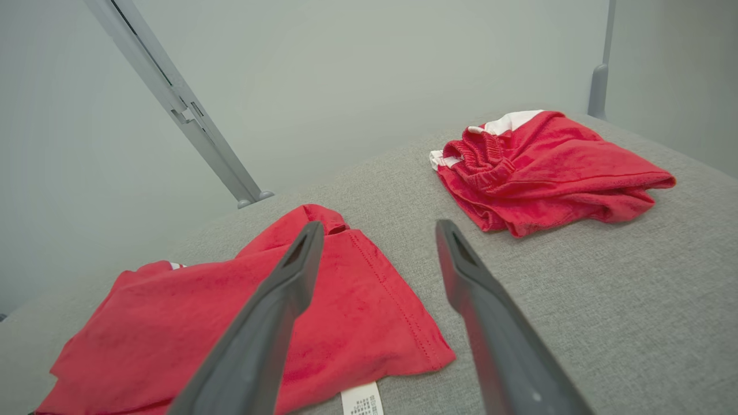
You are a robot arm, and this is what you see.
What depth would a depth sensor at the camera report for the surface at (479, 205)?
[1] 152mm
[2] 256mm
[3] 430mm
2
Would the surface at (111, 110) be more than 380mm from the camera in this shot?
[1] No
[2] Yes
2
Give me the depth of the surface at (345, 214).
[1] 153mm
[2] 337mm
2
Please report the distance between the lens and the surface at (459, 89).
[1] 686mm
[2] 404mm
1
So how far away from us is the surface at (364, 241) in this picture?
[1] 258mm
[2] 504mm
1
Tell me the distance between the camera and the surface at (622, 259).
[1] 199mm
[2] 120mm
1
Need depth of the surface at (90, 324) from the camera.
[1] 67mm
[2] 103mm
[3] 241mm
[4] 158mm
3
